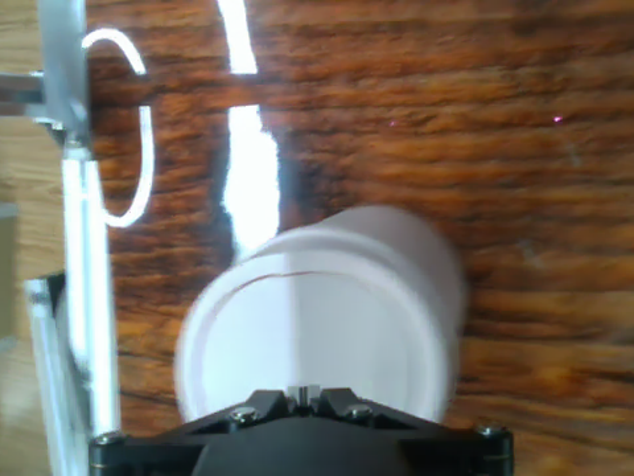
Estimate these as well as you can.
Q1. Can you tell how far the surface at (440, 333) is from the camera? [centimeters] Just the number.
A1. 28.4

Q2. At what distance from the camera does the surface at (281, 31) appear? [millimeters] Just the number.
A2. 425

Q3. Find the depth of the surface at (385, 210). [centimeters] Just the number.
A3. 40.6

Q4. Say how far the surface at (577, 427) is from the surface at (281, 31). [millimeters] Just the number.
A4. 344

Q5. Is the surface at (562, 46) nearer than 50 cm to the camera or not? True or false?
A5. True

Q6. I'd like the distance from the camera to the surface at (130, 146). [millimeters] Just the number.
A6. 481

